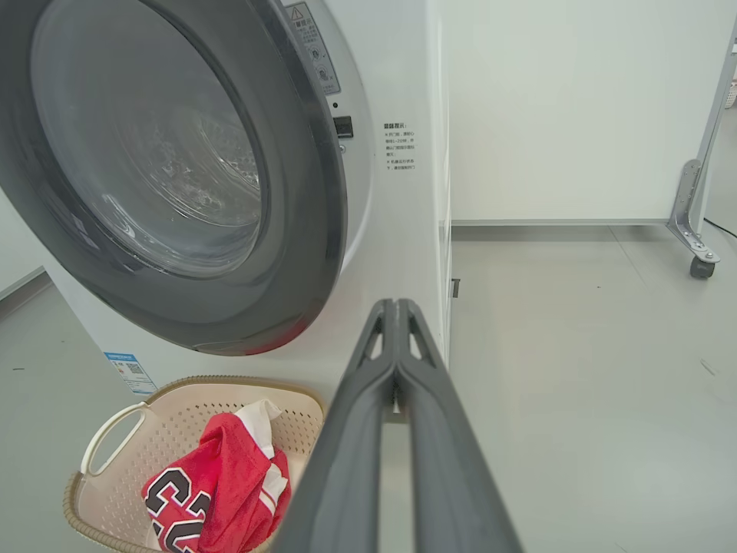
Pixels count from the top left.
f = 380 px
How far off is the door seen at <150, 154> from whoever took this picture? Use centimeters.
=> approx. 47.8 centimeters
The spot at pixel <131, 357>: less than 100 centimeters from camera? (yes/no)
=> yes
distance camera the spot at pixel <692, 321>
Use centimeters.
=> approx. 71.4 centimeters
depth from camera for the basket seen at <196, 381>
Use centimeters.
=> approx. 54.8 centimeters
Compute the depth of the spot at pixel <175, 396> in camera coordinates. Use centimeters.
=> approx. 54.8 centimeters
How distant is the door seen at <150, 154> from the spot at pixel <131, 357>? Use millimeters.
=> approx. 358 millimeters
